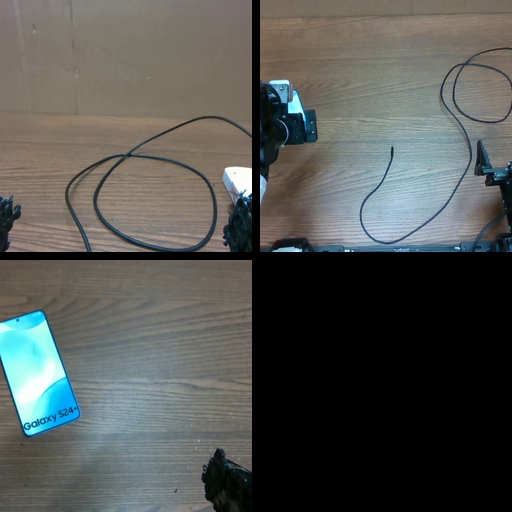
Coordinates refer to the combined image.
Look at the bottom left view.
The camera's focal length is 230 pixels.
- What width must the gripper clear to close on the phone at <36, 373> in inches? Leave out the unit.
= 2.9
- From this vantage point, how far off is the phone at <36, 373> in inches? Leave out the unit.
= 11.5
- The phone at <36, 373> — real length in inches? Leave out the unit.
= 6.1
